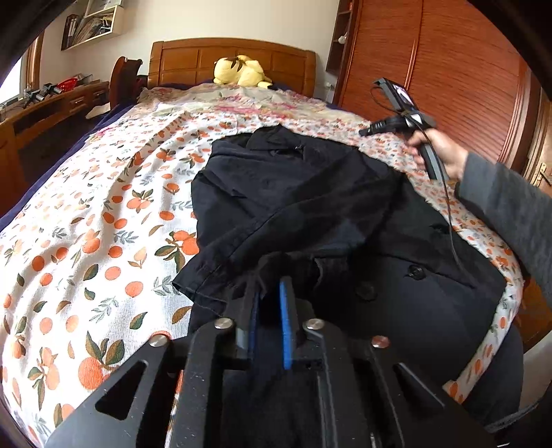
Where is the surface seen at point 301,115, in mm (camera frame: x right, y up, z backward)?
(152, 566, -910)

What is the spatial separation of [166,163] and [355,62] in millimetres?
1685

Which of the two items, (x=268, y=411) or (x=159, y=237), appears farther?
(x=159, y=237)

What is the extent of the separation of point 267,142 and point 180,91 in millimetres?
1218

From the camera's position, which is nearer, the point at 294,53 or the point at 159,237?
the point at 159,237

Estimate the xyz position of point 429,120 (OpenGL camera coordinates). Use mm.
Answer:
(286, 204, -263)

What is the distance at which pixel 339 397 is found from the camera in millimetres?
43

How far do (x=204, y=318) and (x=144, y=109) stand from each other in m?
1.13

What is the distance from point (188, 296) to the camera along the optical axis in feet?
0.53

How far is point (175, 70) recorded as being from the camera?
48.25 inches

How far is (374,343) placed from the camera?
0.210 ft

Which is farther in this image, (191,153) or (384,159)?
(384,159)

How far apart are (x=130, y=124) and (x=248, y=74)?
1059mm

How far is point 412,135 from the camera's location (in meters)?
0.31

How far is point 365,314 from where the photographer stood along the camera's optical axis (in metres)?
0.17

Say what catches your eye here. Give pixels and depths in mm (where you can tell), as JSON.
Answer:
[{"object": "coat", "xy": [311, 207]}, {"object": "orange-print bedspread", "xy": [86, 224], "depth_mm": 218}, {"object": "yellow plush toy", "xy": [242, 71], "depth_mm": 1240}]

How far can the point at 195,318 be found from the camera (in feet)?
0.48

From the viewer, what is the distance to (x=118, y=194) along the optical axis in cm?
27.6
